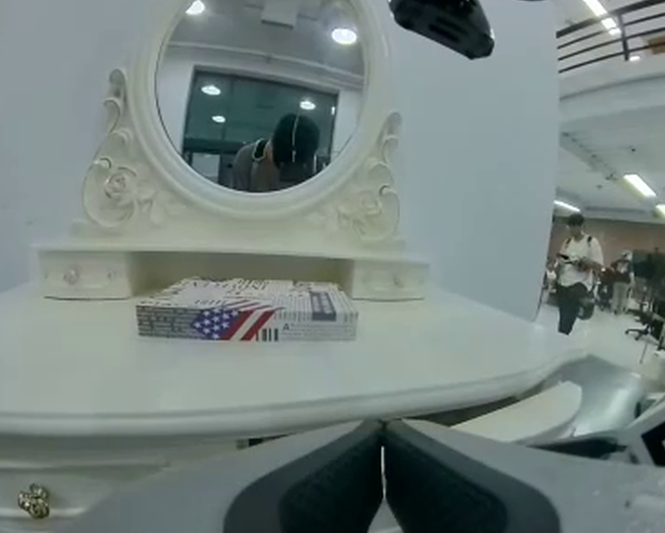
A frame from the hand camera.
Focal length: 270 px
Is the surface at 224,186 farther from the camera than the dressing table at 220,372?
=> Yes.
